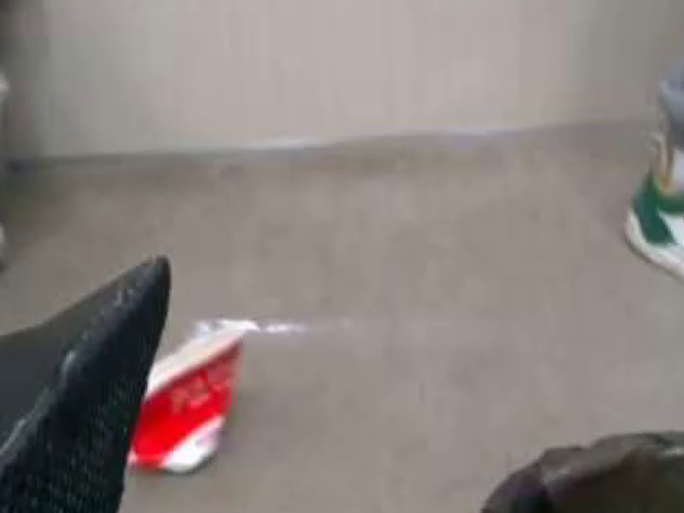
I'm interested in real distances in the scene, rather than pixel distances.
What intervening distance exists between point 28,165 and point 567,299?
911 mm

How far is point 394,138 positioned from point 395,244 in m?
0.28

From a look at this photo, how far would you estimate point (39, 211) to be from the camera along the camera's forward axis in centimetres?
112.9

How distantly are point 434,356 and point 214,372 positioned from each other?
0.834 ft

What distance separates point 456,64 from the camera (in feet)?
3.93

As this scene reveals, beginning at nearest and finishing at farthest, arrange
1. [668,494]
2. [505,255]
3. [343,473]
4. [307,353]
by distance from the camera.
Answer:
1. [668,494]
2. [343,473]
3. [307,353]
4. [505,255]

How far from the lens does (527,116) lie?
4.038 feet

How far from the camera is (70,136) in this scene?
124.1cm

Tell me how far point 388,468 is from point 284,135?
2.123 feet

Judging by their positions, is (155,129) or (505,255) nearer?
(505,255)

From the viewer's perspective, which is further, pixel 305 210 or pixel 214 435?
pixel 305 210

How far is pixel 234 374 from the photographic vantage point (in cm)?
81.4

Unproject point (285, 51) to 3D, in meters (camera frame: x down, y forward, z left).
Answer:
(-0.253, 1.189, 0.091)

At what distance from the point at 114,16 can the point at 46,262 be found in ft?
1.09

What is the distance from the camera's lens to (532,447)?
0.71 m

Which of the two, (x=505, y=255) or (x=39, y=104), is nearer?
(x=505, y=255)

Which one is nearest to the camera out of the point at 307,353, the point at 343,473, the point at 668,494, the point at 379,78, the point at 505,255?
the point at 668,494

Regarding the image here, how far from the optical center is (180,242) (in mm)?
1039

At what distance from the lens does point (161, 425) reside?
0.70 metres

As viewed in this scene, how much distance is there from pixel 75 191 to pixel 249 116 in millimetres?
296

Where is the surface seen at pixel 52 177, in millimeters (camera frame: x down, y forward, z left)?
(-98, 1213, 480)

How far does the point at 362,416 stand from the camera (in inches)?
29.64

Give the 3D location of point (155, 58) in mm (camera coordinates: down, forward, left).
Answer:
(-243, 1192, 304)
